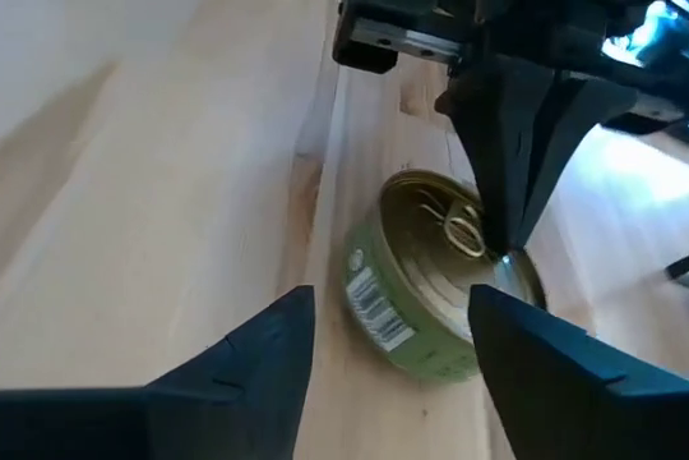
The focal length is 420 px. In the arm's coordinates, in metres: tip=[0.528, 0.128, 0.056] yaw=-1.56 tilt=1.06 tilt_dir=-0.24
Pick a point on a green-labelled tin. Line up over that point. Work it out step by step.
Green-labelled tin: at (417, 261)
Going straight down, the gripper lands at: (317, 371)
Error right in the image ~ 0.023 m
Error up in the image ~ 0.032 m
Image right, in the arm's axes = (cos(yaw), sin(yaw)) = (cos(-1.56), sin(-1.56)) = (0.011, -1.000)
Image up, in the arm's axes = (-sin(yaw), cos(yaw)) = (1.000, 0.011)
Move = error right * image right + error up * image up = 0.023 * (0.011, -1.000) + 0.032 * (1.000, 0.011) = (0.032, -0.023) m
Target = tip + move = (0.528, 0.128) + (0.032, -0.023) = (0.560, 0.105) m
Length of the move = sqrt(0.032**2 + (-0.023)**2) = 0.039 m
Lined up already (within 0.02 m)? 0.039 >= 0.02, so no
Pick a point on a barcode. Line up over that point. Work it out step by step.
Barcode: at (378, 314)
Going straight down, the gripper lands at: (317, 371)
Error right in the image ~ 0.015 m
Error up in the image ~ 0.017 m
Image right, in the arm's axes = (cos(yaw), sin(yaw)) = (cos(-1.56), sin(-1.56)) = (0.011, -1.000)
Image up, in the arm's axes = (-sin(yaw), cos(yaw)) = (1.000, 0.011)
Move = error right * image right + error up * image up = 0.015 * (0.011, -1.000) + 0.017 * (1.000, 0.011) = (0.017, -0.015) m
Target = tip + move = (0.528, 0.128) + (0.017, -0.015) = (0.545, 0.113) m
Length of the move = sqrt(0.017**2 + (-0.015)**2) = 0.023 m
Lined up already (within 0.02 m)? 0.023 >= 0.02, so no
